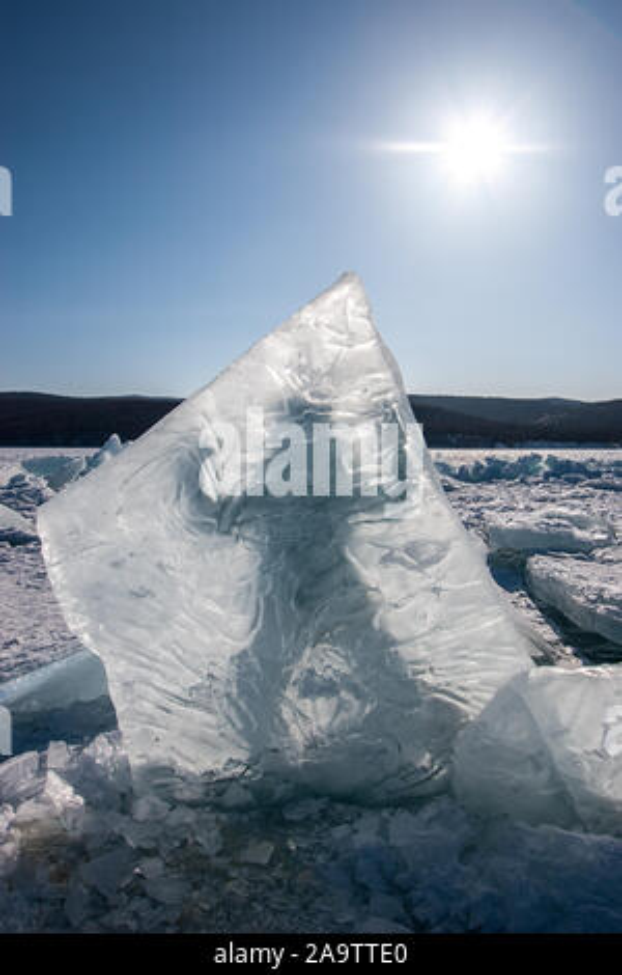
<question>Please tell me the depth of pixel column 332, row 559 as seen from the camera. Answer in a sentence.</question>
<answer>The distance between the lens and pixel column 332, row 559 is 1.47 m.</answer>
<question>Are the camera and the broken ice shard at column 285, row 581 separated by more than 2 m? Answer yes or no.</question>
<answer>No.</answer>
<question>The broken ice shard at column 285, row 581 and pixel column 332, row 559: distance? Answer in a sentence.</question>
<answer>From the broken ice shard at column 285, row 581 to pixel column 332, row 559 it is 0.11 m.</answer>
